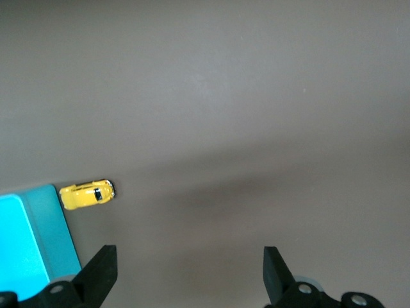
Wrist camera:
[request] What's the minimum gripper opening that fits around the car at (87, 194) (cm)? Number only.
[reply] 4.4
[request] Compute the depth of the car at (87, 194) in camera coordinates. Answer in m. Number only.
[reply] 0.489
